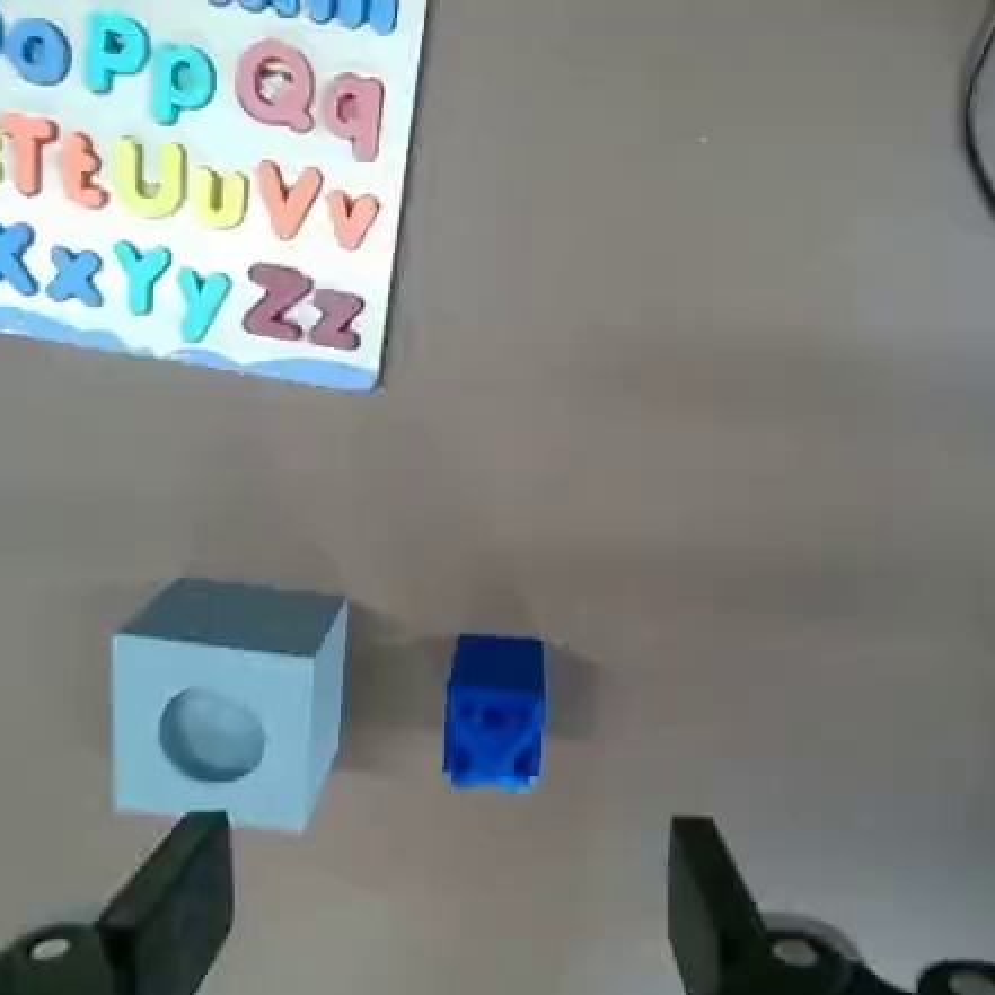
The along-axis distance from the fingertips to the block seen at <499, 675> works out to 10 inches.
